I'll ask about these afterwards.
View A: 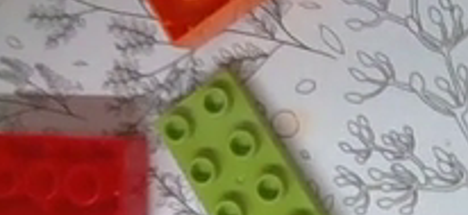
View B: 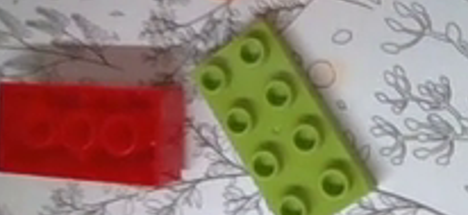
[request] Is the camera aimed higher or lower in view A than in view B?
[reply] Higher
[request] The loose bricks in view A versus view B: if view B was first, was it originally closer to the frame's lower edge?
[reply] No
